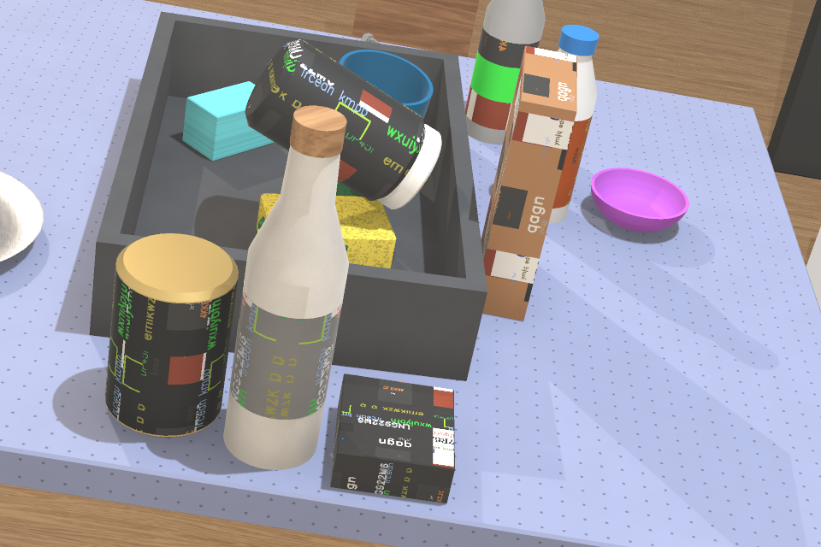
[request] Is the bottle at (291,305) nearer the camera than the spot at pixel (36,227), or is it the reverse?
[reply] Pretty sure it's the bottle at (291,305).
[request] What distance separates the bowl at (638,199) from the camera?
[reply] About 1.33 m.
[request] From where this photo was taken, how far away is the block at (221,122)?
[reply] Approximately 1.25 m.
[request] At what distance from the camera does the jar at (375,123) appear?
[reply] The camera is 1.10 m from the jar at (375,123).
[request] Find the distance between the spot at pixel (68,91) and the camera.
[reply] The spot at pixel (68,91) sits about 1.33 m away.
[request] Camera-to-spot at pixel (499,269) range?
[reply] Around 1.12 m.
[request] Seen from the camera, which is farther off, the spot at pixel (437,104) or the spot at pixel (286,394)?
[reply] Probably the spot at pixel (437,104).
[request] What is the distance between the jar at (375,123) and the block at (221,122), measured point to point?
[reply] 0.19 m or so.
